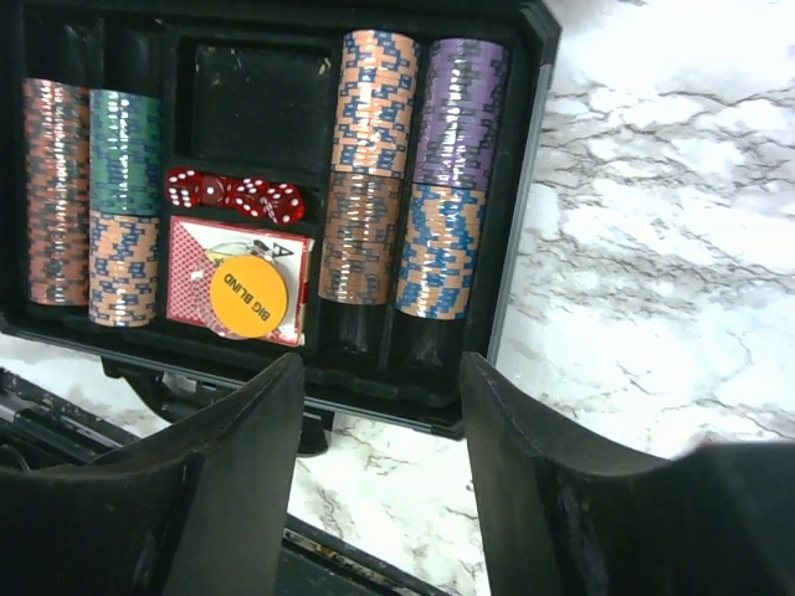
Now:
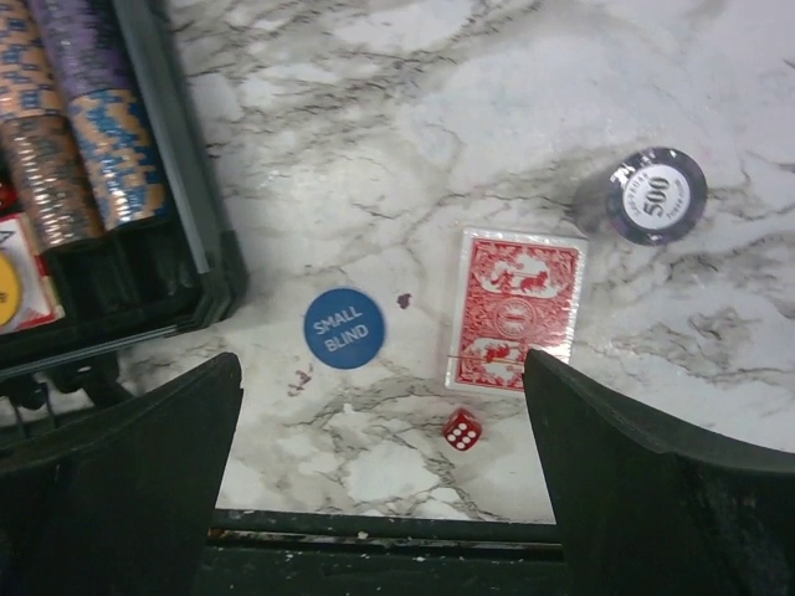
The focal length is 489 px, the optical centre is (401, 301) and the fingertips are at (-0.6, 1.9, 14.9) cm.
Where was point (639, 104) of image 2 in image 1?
out of view
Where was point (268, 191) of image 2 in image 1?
[542, 315]
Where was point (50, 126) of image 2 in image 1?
[390, 188]
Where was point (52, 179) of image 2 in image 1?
[370, 241]
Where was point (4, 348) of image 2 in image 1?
[243, 355]
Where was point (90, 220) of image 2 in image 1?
[382, 286]
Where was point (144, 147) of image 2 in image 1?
[473, 250]
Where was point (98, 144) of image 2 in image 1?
[436, 236]
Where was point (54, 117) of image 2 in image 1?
[395, 180]
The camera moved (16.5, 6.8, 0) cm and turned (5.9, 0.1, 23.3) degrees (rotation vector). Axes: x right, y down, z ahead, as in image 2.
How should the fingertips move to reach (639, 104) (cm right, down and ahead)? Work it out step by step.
In image 1: out of view, so can't triangulate
Depth by eye ≈ 25.3 cm
Right of the camera ≈ 12.5 cm
Down from the camera ≈ -10.3 cm
From the fingertips = (right, down, depth) − fingertips = (12.5, -10.3, 25.3) − (-0.6, 1.9, 14.9) = (13.1, -12.2, 10.4) cm
Between the fingers? no
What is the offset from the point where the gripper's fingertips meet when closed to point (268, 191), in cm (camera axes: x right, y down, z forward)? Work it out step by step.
In image 1: (542, 315)
Lens distortion: small
Without the rotation = (542, 315) rotated by (-5.9, -0.1, -23.3) degrees = (546, 307)
Parallax in x = 546 − 268 = 278 px
Pixels from centre = 546 − 401 = 145 px
Depth = (focal length × move right − pixels from centre × move ahead) / parallax = (489 × 16.5 − 145 × 0) / 278 = (8068.5 − 0) / 278 = 8068.5 / 278 = 29.0 cm
Right of the camera = (x − centre x) × depth / focal length = (268 − 401) × 29.0 / 489 = -7.9 cm
Down from the camera = (y − centre y) × depth / focal length = (191 − 301) × 29.0 / 489 = -6.5 cm
From the fingertips = (right, down, depth) − fingertips = (-7.9, -6.5, 29.0) − (-0.6, 1.9, 14.9) = (-7.3, -8.4, 14.1) cm
Between the fingers? no
